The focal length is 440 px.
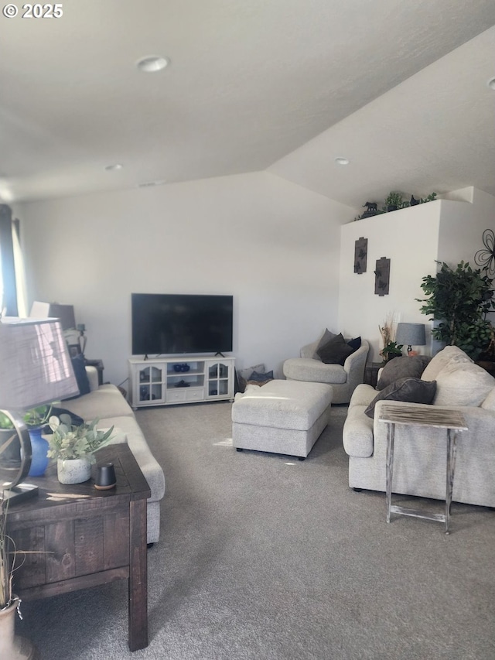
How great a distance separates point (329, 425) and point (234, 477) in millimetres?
1583

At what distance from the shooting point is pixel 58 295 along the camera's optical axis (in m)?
5.14

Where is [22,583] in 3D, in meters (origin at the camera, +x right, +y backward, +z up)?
(-0.80, -1.56, -0.90)

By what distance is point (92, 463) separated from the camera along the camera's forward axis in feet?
5.92

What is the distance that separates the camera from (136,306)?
536 centimetres

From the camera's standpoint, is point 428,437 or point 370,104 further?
point 370,104

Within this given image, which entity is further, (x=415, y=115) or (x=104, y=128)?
(x=415, y=115)

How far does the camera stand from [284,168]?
569 centimetres

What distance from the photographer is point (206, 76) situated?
8.86ft

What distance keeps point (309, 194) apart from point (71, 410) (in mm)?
4408

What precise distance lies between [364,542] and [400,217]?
3.93 m

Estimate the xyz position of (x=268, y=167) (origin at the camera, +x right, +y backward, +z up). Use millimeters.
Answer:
(280, -5762, 2135)

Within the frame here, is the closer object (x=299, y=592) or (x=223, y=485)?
(x=299, y=592)

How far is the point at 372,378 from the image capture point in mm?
4965

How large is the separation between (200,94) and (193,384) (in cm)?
352

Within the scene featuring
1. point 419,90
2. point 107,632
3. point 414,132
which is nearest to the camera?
point 107,632

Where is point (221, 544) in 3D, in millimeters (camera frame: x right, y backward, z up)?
(-141, -2383, -1165)

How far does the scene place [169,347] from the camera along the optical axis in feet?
18.0

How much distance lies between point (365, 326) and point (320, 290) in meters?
0.91

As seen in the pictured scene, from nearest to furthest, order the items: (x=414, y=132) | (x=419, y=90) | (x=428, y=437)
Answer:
1. (x=428, y=437)
2. (x=419, y=90)
3. (x=414, y=132)

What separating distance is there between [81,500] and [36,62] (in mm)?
1991

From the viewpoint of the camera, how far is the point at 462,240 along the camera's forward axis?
4.77 metres

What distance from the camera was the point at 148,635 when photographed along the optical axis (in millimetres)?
1745
